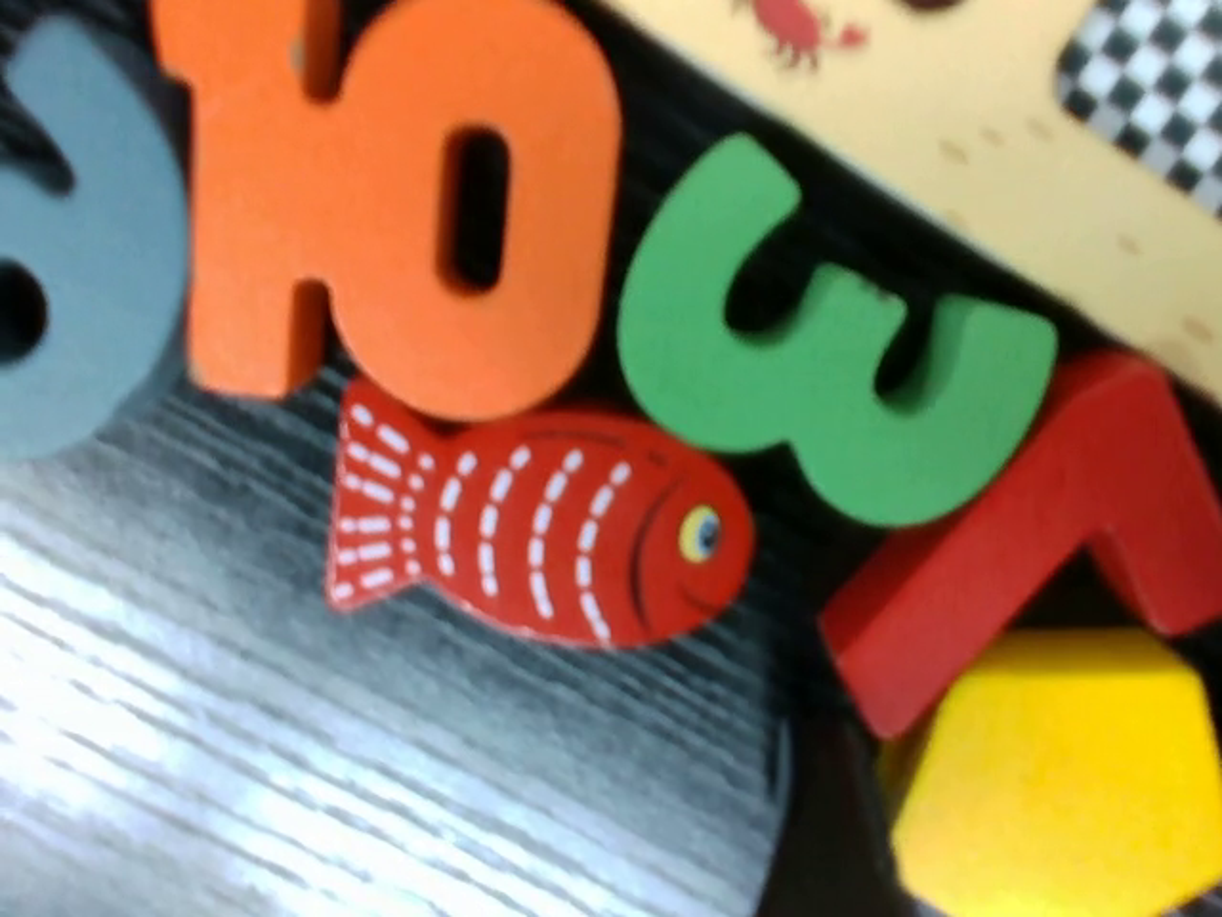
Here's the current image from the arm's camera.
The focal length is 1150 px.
how wide would u say the red fish at pixel [537, 526] is
About 23 millimeters.
How much distance separates the camera from the red fish at pixel [537, 526]?
About 110 millimeters.
Length of the red fish at pixel [537, 526] (longest side)?
About 41 millimeters.
